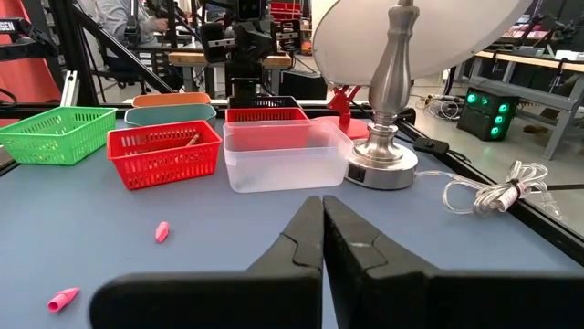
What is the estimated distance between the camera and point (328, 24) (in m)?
0.373

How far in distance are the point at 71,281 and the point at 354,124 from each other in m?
0.530

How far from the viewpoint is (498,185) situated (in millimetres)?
407

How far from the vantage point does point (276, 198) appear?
1.364 ft

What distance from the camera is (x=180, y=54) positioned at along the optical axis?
2.030 m

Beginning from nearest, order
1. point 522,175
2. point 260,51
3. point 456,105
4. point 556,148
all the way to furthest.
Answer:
1. point 522,175
2. point 260,51
3. point 556,148
4. point 456,105

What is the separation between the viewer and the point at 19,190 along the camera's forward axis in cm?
40.2

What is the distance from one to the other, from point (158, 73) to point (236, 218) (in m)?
2.144

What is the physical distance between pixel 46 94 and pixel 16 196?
3566 mm

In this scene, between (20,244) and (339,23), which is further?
(339,23)

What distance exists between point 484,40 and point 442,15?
0.258ft

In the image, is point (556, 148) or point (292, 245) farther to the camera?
point (556, 148)

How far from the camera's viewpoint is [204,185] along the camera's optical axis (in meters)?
0.439

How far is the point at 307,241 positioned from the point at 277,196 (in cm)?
35.5

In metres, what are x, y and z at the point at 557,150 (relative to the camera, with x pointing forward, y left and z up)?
(2.844, -2.588, 0.124)

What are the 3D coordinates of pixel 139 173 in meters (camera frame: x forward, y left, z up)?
(0.404, 0.208, -0.014)

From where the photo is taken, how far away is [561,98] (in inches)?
106.48

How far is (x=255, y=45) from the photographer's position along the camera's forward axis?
51.5cm

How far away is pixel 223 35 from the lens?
519 mm

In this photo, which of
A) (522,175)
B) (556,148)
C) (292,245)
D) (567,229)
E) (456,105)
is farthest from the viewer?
(456,105)

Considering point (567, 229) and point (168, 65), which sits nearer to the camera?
point (567, 229)

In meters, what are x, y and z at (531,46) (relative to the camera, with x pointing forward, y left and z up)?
(3.355, -2.750, 1.336)
